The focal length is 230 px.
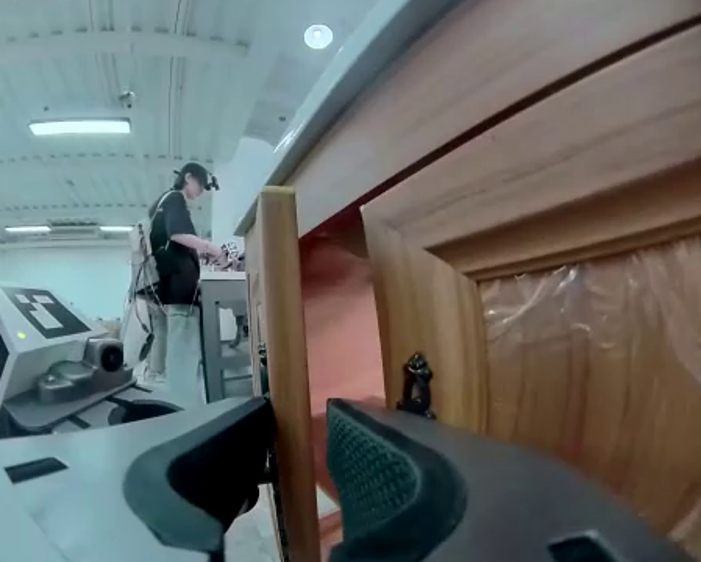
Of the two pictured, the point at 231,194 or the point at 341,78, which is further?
the point at 231,194

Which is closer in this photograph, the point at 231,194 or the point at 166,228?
the point at 166,228

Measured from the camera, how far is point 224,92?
186.9 centimetres

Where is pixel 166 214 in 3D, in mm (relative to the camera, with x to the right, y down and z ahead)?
(-923, -352, 948)

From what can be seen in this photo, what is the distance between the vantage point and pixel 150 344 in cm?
92.6

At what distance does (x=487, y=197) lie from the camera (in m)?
0.085

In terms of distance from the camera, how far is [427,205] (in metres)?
0.107

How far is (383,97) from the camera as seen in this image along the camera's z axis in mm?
122

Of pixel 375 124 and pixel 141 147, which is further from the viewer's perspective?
pixel 141 147

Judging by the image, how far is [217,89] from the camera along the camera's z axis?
1.801 m

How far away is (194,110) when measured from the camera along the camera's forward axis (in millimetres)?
1938

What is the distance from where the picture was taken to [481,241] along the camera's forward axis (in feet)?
0.298

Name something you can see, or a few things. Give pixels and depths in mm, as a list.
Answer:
- person (180, 267): 958 mm

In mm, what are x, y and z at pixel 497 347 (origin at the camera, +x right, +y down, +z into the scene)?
(60, 26, 90)

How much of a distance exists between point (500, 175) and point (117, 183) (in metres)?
4.794

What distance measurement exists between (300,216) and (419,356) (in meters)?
0.157

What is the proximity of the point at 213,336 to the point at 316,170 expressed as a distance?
803 millimetres

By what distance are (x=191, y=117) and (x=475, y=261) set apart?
329.5 cm
